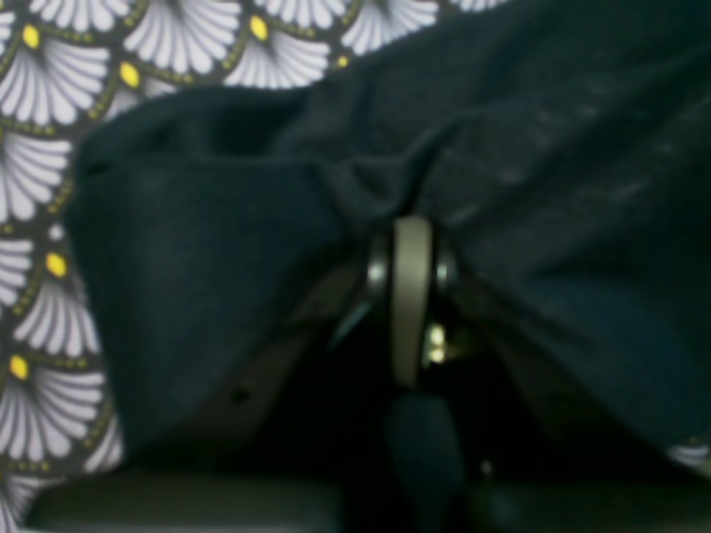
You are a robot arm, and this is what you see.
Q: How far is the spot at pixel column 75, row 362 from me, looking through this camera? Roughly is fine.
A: The spot at pixel column 75, row 362 appears at a camera distance of 10 centimetres.
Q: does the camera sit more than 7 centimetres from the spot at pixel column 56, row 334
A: yep
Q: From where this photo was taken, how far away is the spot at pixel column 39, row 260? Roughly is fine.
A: The camera sees the spot at pixel column 39, row 260 at a depth of 10 centimetres.
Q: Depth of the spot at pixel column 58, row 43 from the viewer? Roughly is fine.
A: The range from the camera to the spot at pixel column 58, row 43 is 10 centimetres.
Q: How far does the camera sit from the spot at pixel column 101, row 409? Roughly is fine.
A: Looking through the camera, the spot at pixel column 101, row 409 is about 10 centimetres away.
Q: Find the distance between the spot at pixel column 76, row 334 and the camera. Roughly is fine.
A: The spot at pixel column 76, row 334 sits 10 centimetres from the camera.
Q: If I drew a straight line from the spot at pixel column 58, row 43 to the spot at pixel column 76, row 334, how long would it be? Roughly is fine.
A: The spot at pixel column 76, row 334 lies at a distance from the spot at pixel column 58, row 43 of about 7 centimetres.
